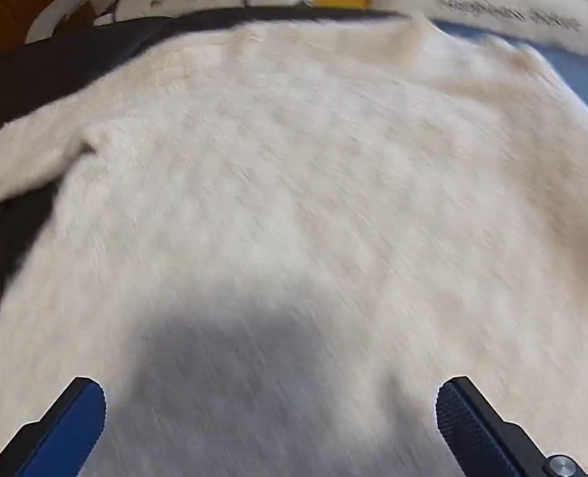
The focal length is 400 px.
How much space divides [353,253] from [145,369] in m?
0.11

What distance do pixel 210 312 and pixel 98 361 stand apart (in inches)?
2.38

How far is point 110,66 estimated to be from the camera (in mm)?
339

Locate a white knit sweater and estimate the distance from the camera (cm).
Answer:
[309,196], 20.6 cm

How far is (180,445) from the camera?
141 millimetres

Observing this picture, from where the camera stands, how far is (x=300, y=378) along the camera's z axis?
15.2cm

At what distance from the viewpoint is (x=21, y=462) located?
0.191 feet

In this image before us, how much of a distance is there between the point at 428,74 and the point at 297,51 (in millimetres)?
100

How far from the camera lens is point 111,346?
0.17 metres

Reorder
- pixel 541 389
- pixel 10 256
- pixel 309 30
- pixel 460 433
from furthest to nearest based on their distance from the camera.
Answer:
pixel 309 30 → pixel 10 256 → pixel 541 389 → pixel 460 433

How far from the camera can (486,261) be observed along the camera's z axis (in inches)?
6.87

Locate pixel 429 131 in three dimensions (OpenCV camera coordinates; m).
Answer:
(0.082, -0.065, 0.224)

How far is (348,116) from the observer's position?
238 millimetres

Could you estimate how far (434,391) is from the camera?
0.14 meters

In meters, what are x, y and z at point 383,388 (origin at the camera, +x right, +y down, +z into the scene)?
(0.036, 0.059, 0.147)

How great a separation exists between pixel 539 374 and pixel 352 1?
0.82 m

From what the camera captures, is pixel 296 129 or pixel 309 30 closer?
pixel 296 129

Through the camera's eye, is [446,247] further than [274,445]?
Yes
